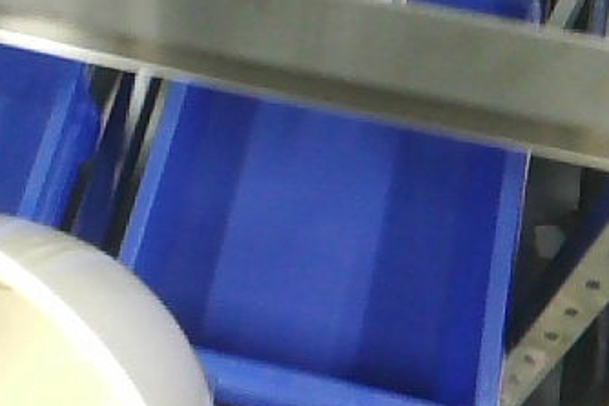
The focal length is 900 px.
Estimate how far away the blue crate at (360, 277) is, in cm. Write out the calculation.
Actual size ≈ 37.8 cm
Edge pixels: (129, 228), (503, 308)
Apparent size = √((503 − 129)² + (308 − 228)²) = 382 px
Depth = focal length × actual size ÷ apparent size = 900 × 37.8 ÷ 382 = 89.1 cm
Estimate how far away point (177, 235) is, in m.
0.939
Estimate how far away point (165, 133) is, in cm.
89.1
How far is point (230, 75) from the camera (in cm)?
49.3
